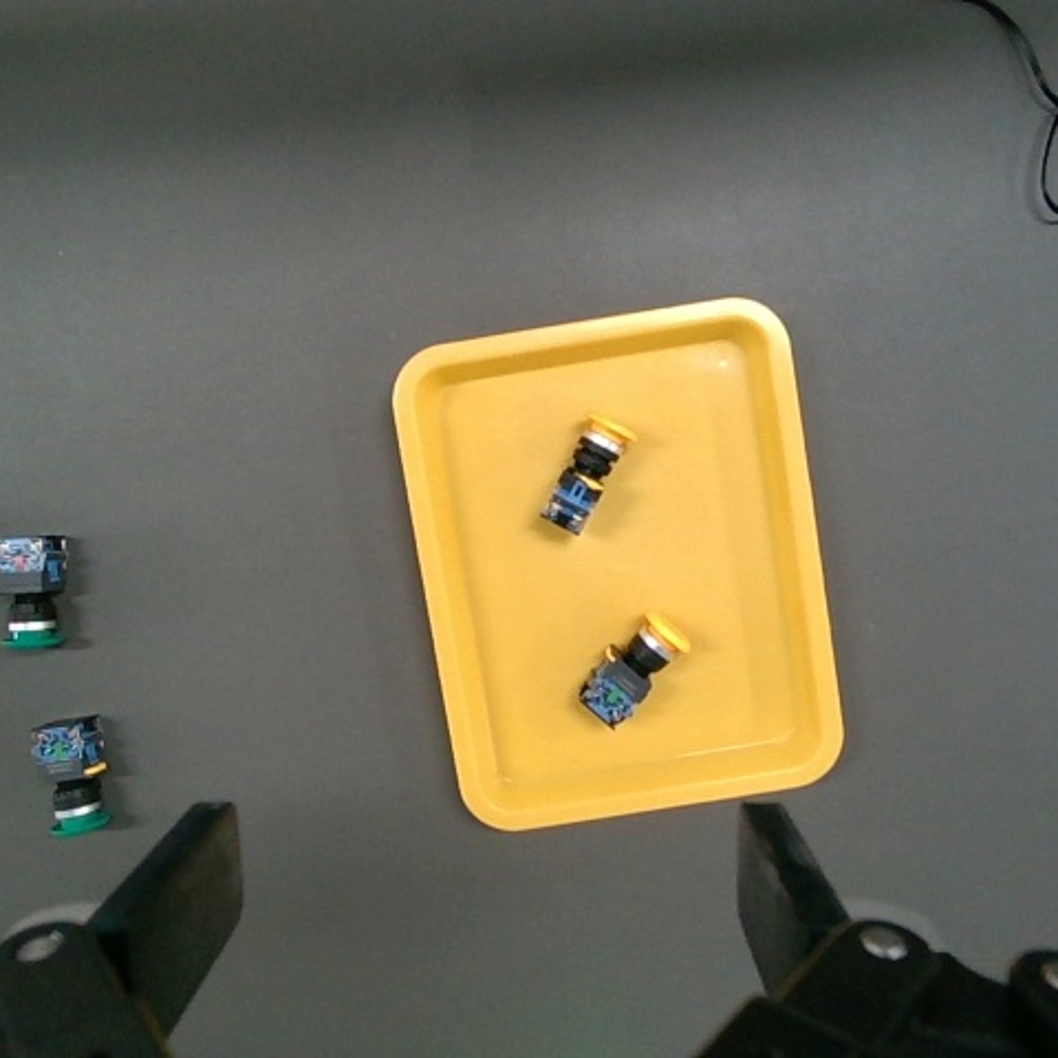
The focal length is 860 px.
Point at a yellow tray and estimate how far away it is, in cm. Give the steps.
Pixel: (702, 534)
Edges: (583, 323), (658, 807)
Size in pixels = √((658 − 583)² + (807 − 323)²) = 490 px
Actual size ≈ 33.0 cm
Distance from the camera = focal length × actual size ÷ size in pixels = 860 × 33.0 ÷ 490 = 57.9 cm
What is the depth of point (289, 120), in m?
0.58
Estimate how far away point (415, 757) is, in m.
0.61
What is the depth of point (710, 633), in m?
0.60
